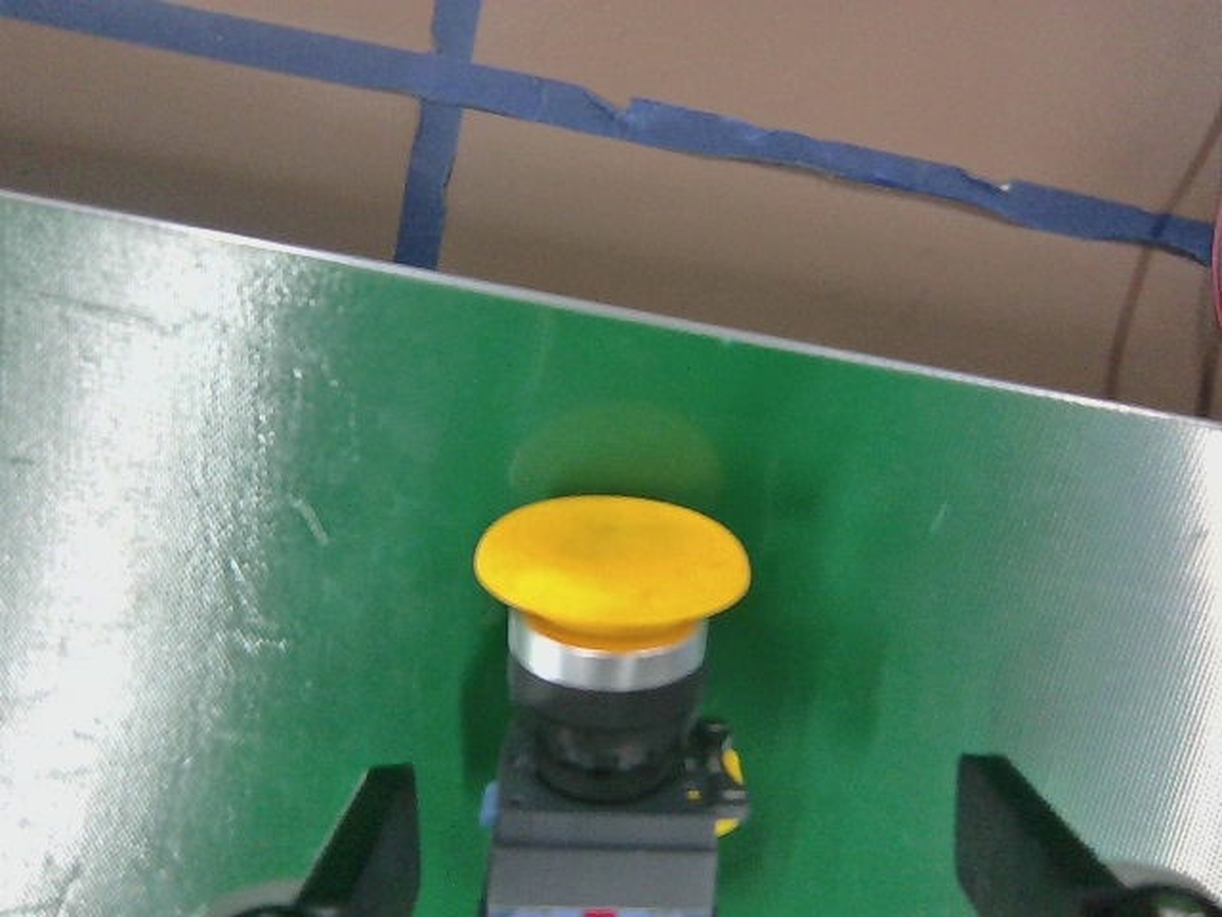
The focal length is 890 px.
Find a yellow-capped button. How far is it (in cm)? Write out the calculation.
Position in the image: (621, 574)
Opposite edges: (476, 573), (749, 573)
Size in pixels = 749 - 476 = 273 px
Physical size ≈ 4.1 cm
Distance from the camera = focal length * physical size / size in pixels = 890 * 4.1 / 273 = 13.4 cm
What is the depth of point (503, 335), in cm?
14.0
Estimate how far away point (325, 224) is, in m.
0.203
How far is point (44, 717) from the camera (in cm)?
15.0
